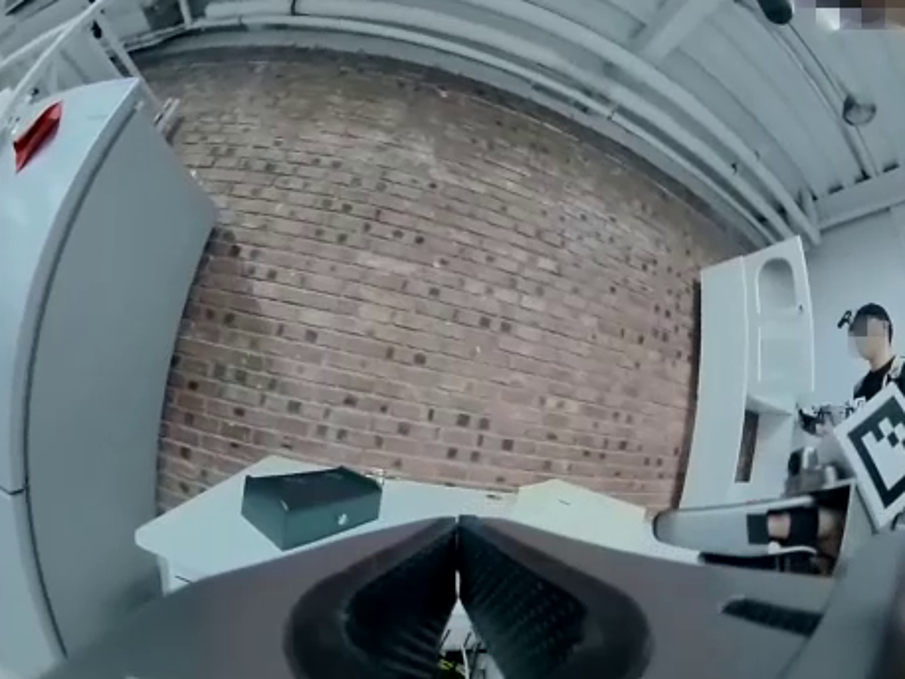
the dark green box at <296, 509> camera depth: 42.0 cm.
